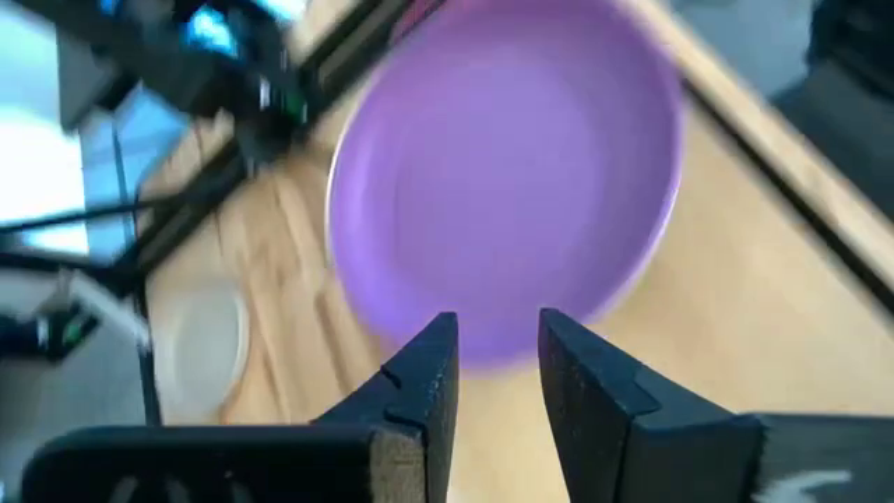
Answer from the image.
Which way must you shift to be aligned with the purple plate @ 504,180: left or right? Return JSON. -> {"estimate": "right"}
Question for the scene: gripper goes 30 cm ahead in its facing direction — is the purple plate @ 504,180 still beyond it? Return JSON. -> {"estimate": false}
